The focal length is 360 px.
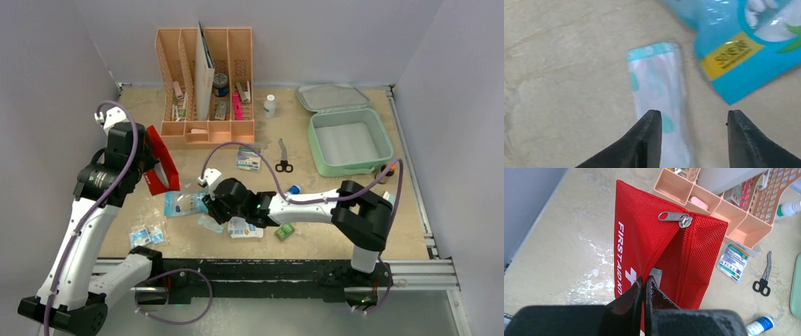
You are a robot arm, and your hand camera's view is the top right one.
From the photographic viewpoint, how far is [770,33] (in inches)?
6.92

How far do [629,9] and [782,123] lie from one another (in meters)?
0.11

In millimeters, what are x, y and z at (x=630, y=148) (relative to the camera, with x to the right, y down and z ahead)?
(-6, 18, 103)

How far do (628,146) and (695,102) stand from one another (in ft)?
0.34

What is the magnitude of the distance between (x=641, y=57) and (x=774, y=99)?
0.256 feet

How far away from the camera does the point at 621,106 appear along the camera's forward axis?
215 millimetres

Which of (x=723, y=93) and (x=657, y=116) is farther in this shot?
(x=723, y=93)

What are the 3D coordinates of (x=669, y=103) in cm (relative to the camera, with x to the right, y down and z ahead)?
(1.0, 1.1, 20.7)

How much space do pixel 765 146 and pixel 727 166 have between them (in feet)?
0.34

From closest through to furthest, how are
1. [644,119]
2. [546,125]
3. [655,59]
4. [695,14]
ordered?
[644,119]
[695,14]
[655,59]
[546,125]

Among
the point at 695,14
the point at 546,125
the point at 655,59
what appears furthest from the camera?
the point at 546,125

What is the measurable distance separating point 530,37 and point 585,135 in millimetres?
68

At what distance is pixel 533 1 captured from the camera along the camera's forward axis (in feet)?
0.76

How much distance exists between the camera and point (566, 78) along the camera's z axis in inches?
8.85

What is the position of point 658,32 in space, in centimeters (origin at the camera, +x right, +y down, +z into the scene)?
(0.4, -2.9, 20.9)

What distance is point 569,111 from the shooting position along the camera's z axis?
22.5 cm

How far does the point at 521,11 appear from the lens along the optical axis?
0.763 ft

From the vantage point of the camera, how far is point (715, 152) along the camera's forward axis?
200 millimetres

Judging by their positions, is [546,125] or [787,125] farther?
[546,125]

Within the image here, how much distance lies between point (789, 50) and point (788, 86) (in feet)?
0.07

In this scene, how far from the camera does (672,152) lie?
20.6 cm

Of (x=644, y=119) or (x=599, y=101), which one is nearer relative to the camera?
(x=644, y=119)

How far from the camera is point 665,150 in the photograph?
0.680 feet
